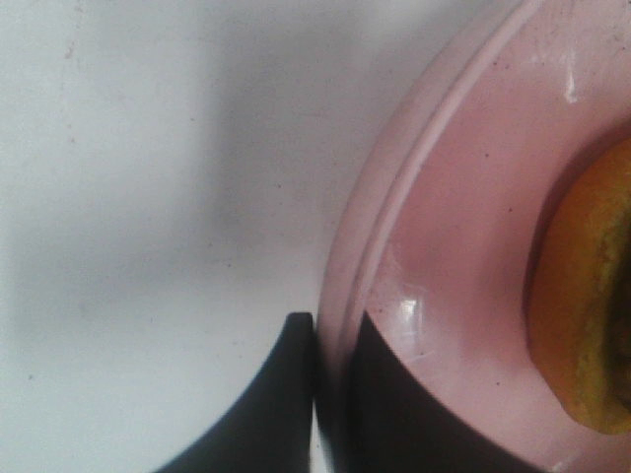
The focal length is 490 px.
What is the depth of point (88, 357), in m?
0.152
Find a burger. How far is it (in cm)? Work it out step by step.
Location: (592, 296)
Endpoints: (578, 176), (578, 422)
Size in pixels = 422 − 176 = 246 px
True size ≈ 6.9 cm
Distance = focal length × true size ÷ size in pixels = 490 × 6.9 ÷ 246 = 13.7 cm
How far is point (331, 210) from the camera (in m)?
0.169
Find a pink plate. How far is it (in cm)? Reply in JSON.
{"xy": [463, 246], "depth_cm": 13.5}
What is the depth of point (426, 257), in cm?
13.0
